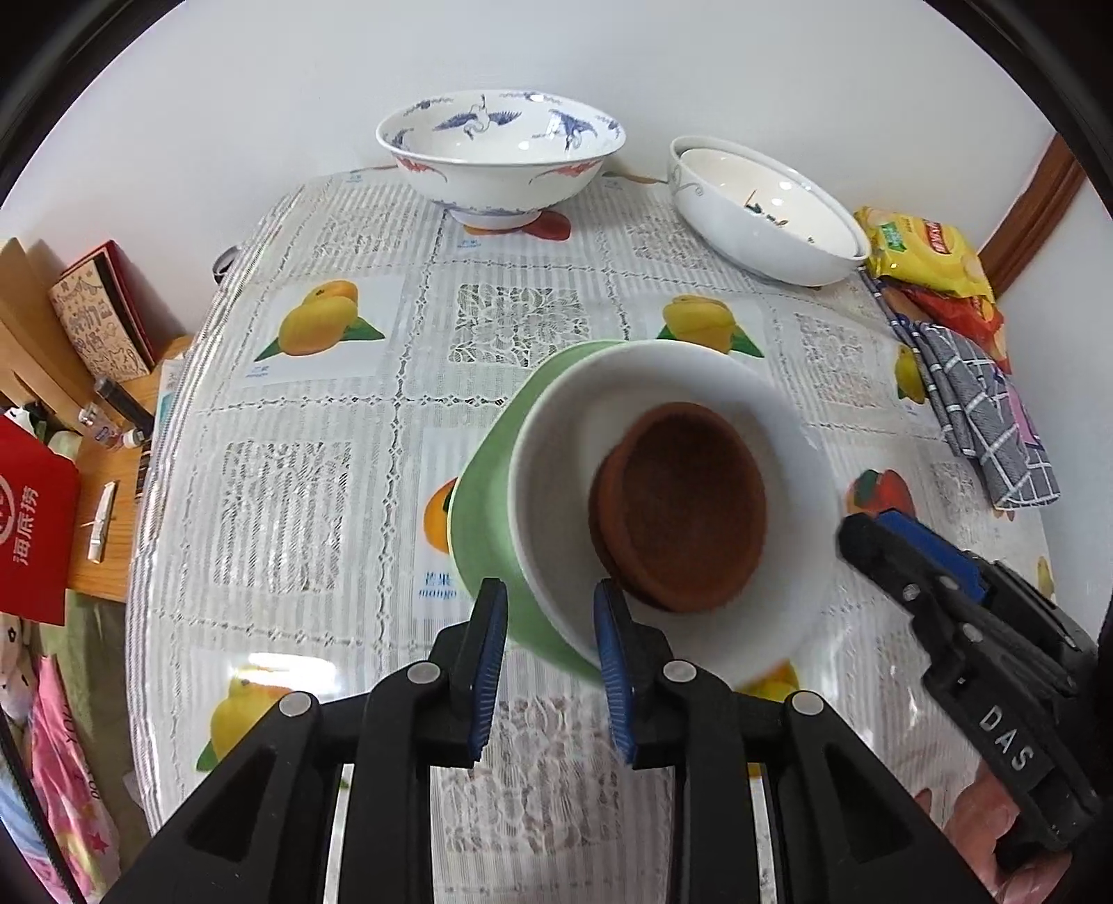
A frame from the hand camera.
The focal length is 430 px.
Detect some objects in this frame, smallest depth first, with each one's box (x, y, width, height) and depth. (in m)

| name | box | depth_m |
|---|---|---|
| white bowl | [508, 340, 330, 348] | 0.136 |
| brown clay bowl | [588, 403, 178, 210] | 0.143 |
| green plate | [448, 340, 172, 343] | 0.152 |
| white bowl | [376, 89, 249, 140] | 0.293 |
| white bowl | [669, 136, 201, 150] | 0.330 |

